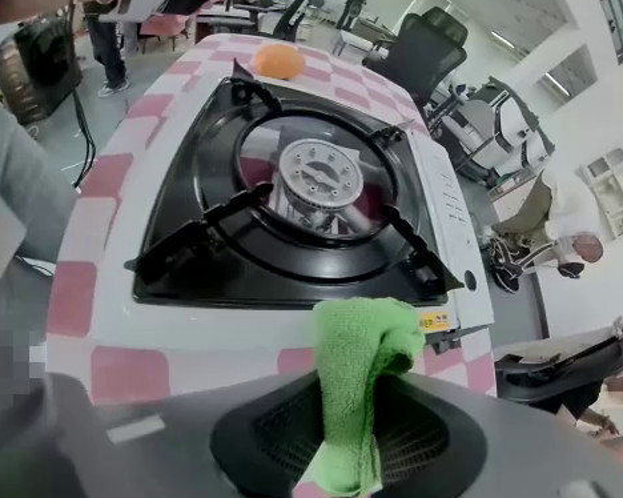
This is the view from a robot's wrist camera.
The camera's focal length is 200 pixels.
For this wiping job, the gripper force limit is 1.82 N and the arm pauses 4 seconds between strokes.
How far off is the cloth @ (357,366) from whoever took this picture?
0.069 metres.
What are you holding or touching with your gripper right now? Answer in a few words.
A green cloth
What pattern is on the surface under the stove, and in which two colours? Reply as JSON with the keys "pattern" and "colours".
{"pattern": "checkered", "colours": ["pink", "white"]}
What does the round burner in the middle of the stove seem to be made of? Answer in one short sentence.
It seems to be made of silver-grey metal.
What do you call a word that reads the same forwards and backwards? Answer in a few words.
A palindrome
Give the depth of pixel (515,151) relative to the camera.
1.501 metres.
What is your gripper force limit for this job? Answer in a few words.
1.82 N
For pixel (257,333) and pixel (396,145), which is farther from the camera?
Pixel (396,145).
